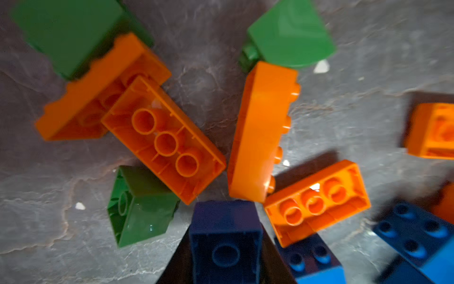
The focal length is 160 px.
Suppose the image were accidentally flipped horizontally. Would the orange brick near (327, 197) then show up to the right or left of the green brick near (142, 206)? Left.
If the robot turned its wrist camera as little as possible so that the green brick near (142, 206) just slipped out of view, would it turn left or right? Right.
